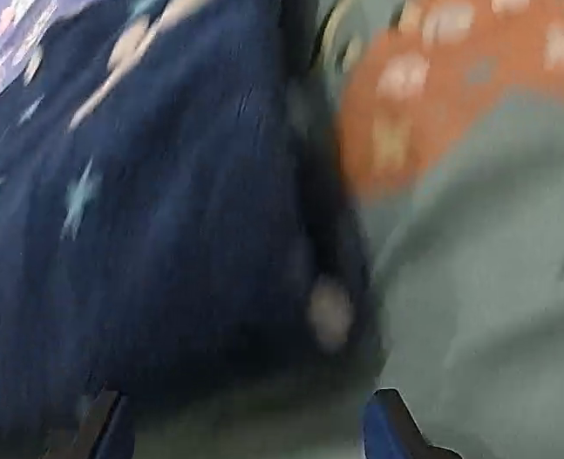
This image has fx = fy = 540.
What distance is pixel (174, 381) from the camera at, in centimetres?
16.5
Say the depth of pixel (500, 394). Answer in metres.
0.118
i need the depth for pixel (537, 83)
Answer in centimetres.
15.7
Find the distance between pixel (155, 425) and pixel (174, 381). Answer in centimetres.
3.0
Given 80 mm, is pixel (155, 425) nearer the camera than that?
nope
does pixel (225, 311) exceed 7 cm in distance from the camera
yep
